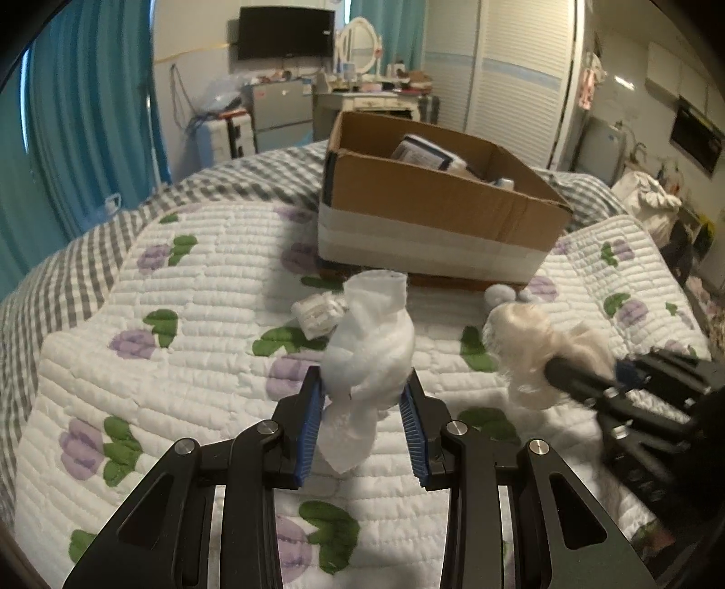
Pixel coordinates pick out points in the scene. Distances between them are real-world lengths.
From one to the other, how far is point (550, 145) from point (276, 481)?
238.6 cm

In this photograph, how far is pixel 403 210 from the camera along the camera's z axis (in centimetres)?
18.5

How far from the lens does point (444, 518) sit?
0.389 ft

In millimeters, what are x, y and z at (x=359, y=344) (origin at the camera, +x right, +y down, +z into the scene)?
(0, 14, 100)

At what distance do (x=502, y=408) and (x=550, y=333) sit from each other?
7.2cm

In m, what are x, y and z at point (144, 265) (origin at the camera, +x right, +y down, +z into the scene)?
(-0.215, -0.040, 0.219)

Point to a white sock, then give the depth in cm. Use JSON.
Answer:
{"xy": [372, 344], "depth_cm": 10.0}

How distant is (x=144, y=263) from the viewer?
220 millimetres

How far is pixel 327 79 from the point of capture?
4.966 feet

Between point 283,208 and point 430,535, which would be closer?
point 430,535

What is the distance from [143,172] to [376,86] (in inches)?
69.35

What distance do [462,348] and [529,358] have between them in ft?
0.252

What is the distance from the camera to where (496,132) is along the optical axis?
1.791 meters

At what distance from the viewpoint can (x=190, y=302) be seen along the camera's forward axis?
0.198 m

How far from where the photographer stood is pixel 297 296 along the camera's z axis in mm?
217

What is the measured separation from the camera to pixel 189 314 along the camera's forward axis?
0.623 feet

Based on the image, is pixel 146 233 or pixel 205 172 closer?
pixel 146 233
